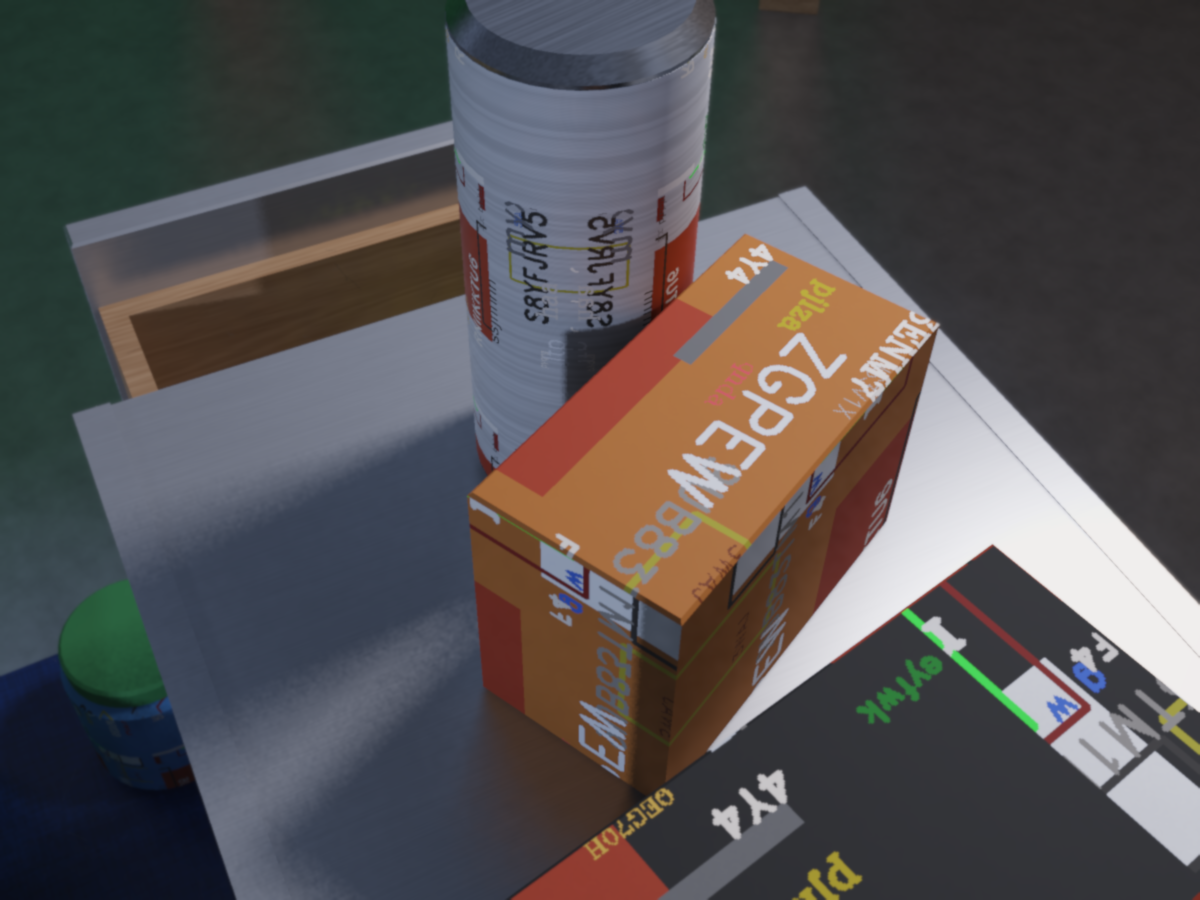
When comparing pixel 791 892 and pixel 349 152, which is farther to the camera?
pixel 349 152

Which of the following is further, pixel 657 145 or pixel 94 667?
pixel 94 667

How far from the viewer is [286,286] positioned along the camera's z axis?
0.48 m

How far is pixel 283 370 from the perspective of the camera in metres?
0.39

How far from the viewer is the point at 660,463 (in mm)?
278

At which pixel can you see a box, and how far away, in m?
[693, 508], 0.271 m

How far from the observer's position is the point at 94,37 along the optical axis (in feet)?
9.81

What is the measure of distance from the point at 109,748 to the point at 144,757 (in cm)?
2.0

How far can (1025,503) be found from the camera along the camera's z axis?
0.36 metres

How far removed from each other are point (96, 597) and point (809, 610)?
567 millimetres

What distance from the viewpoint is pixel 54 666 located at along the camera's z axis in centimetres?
88.1

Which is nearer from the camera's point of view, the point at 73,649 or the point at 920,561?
the point at 920,561

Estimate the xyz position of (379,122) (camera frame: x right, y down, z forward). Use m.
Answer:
(-0.437, -0.650, 2.805)

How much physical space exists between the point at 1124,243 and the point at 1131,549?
2.42m

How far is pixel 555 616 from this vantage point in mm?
281

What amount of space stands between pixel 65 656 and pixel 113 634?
0.088 ft

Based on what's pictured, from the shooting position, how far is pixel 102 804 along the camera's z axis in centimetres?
81.9

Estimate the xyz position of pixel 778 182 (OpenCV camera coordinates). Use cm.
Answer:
(34.1, -51.0, 269.8)
